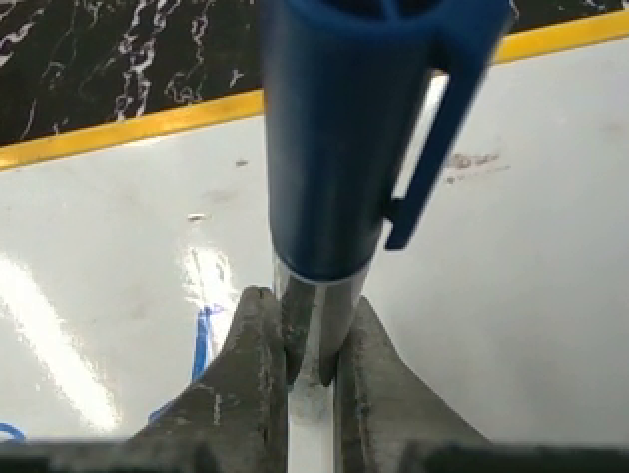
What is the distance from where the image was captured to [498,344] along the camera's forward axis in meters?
0.18

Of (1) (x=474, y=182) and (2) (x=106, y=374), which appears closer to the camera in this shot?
(1) (x=474, y=182)

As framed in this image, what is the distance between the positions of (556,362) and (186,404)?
0.11m

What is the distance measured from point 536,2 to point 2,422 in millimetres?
402

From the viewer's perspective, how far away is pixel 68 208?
0.20 meters

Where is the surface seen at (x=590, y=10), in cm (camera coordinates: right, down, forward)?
(16.7, -13.7, 46.6)

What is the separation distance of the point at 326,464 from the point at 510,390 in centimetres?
4.7

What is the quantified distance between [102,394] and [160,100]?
357mm

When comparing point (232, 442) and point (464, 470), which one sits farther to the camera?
point (232, 442)

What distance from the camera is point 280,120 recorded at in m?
0.06

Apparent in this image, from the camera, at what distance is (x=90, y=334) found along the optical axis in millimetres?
204

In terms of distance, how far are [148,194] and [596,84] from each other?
0.11 meters

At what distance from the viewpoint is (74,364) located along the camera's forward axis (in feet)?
0.68

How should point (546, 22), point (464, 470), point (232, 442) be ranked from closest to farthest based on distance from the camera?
point (464, 470)
point (232, 442)
point (546, 22)

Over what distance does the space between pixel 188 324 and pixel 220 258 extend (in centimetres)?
1.9

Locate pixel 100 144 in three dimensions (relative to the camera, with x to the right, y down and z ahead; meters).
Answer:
(-0.054, -0.023, 0.198)

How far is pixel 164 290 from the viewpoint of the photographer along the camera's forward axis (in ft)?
0.65

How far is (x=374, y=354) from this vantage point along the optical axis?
0.361 feet

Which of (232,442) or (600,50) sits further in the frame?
(600,50)

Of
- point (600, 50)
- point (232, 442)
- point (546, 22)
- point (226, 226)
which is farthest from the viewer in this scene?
point (546, 22)

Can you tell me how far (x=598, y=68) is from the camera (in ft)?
0.55

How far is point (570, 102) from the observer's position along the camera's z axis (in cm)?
17.0

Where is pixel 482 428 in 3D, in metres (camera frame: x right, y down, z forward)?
(0.039, 0.044, 0.182)
